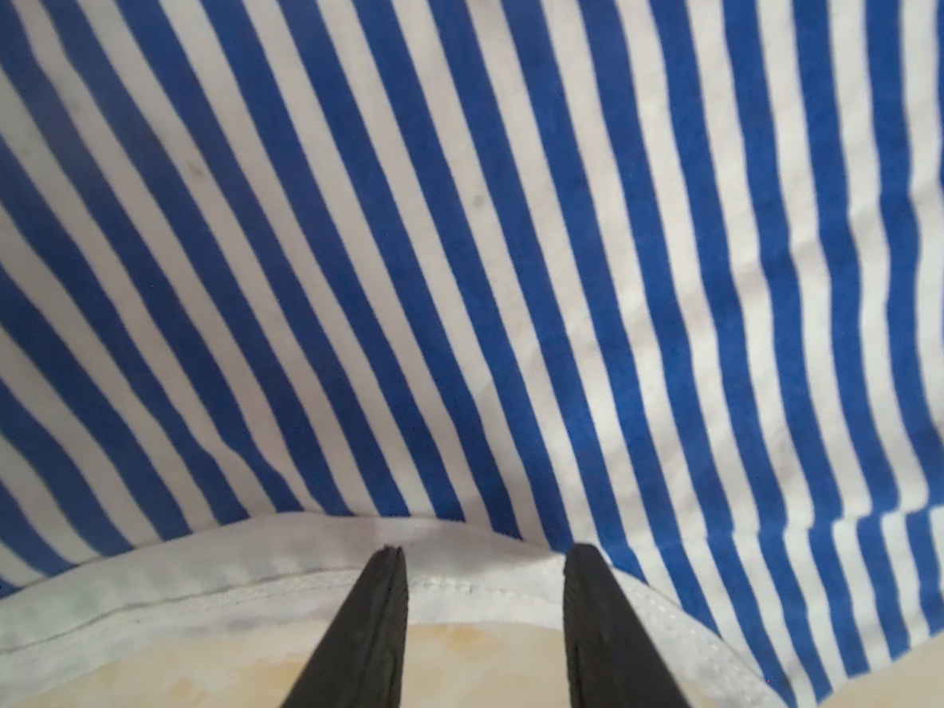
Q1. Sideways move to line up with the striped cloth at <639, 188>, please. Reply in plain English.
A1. Centering the tool tip on the striped cloth at <639, 188> calls for a sideways translation of 2.7 centimetres to the right.

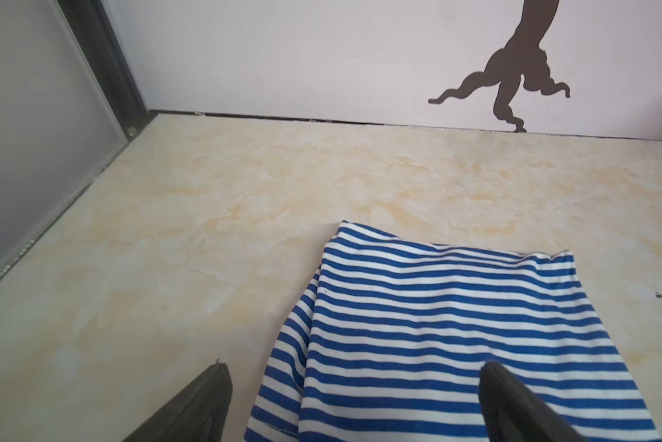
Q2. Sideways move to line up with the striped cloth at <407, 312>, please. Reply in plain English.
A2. Centering the tool tip on the striped cloth at <407, 312> calls for a sideways translation of 4.4 centimetres to the right.

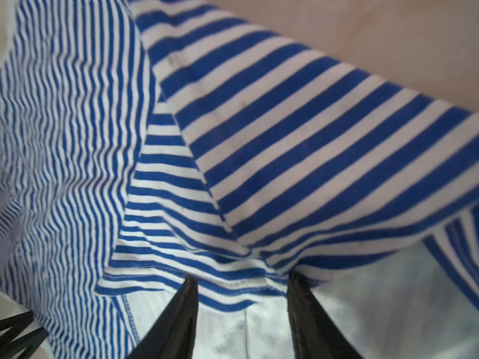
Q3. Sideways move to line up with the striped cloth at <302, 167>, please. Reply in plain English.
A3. Centering the tool tip on the striped cloth at <302, 167> calls for a sideways translation of 2.6 centimetres to the right.

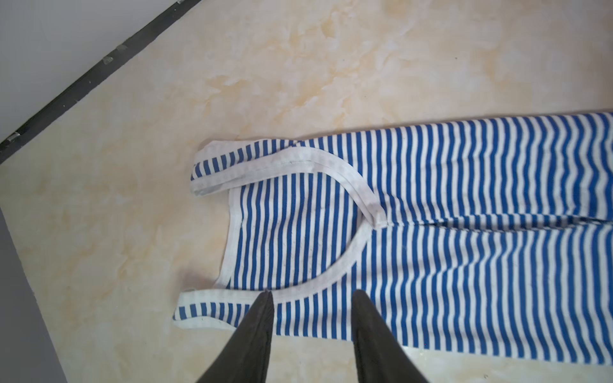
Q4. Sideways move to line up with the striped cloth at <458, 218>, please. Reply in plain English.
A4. Centering the tool tip on the striped cloth at <458, 218> calls for a sideways translation of 14.2 centimetres to the right.

